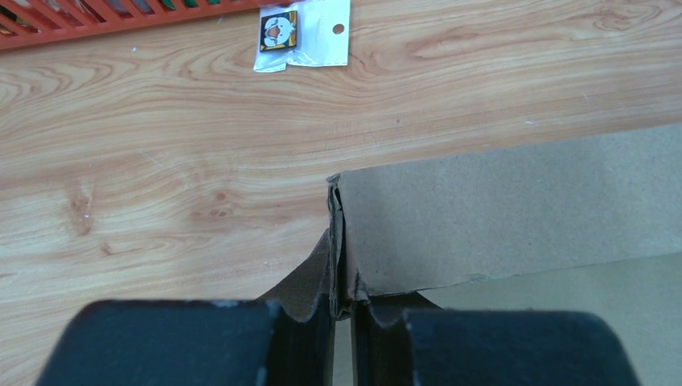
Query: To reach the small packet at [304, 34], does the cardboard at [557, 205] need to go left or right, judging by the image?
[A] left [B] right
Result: A
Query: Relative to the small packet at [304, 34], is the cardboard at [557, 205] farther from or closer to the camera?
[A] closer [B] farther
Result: A
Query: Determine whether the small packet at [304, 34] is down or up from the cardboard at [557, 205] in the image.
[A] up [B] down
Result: A
